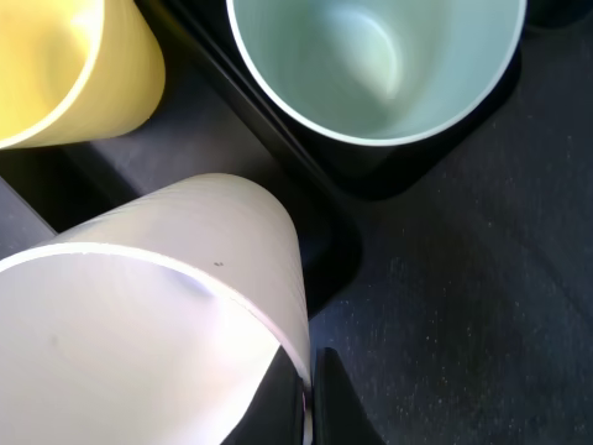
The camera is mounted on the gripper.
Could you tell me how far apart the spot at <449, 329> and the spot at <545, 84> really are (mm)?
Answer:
My estimate is 126 millimeters.
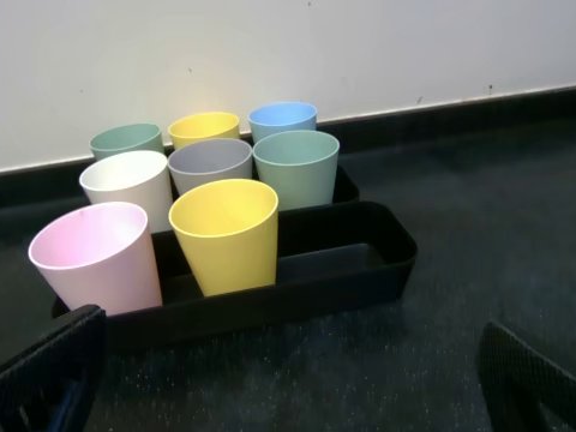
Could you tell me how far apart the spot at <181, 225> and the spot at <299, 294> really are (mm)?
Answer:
My estimate is 101 millimeters.
